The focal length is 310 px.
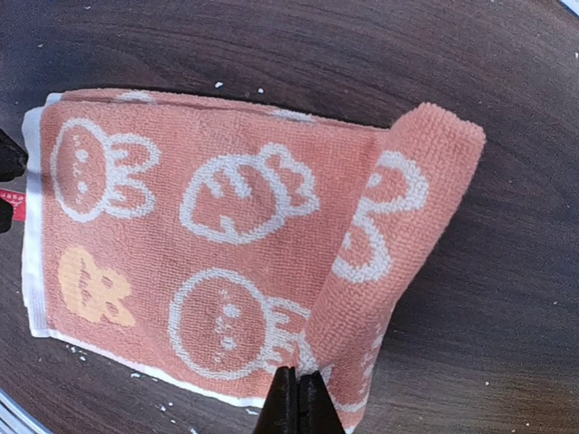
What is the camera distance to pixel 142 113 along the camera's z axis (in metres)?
0.119

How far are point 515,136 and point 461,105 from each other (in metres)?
0.035

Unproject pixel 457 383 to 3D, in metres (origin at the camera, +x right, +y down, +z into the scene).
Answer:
(0.087, 0.090, 0.131)

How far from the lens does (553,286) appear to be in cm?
12.7

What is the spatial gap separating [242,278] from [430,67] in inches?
5.32

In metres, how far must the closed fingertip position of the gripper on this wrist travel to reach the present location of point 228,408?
0.074

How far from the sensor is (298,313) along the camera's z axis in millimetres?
119

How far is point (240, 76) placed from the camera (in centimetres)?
13.7

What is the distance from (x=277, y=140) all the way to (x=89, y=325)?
0.435ft

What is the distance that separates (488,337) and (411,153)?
4.73 inches

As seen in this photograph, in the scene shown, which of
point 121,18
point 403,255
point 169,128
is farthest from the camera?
point 121,18

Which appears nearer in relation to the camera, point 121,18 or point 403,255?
point 403,255

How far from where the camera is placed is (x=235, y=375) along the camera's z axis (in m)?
0.121

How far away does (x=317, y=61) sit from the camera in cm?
13.5

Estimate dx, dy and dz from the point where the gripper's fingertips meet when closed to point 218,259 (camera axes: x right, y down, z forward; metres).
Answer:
(-0.032, -0.037, 0.030)

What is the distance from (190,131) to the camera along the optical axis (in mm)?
119

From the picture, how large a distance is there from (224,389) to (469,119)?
0.572ft

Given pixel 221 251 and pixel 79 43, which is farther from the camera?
pixel 79 43

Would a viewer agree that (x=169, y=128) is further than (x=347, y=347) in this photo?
Yes

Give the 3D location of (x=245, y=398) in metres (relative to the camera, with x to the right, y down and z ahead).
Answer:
(-0.022, 0.085, 0.124)

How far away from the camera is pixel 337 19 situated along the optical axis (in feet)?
0.442

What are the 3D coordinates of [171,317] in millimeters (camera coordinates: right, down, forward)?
(-53, 44, 121)

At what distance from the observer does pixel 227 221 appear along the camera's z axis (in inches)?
4.72

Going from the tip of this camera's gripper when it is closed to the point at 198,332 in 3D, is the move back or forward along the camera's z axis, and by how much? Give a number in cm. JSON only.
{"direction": "forward", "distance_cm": 2.8}

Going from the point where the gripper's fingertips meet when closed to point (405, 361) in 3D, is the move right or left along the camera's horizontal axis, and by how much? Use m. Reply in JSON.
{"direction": "right", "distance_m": 0.053}

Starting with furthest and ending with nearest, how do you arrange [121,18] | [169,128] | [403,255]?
[121,18], [169,128], [403,255]

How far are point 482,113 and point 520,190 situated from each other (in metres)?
0.045
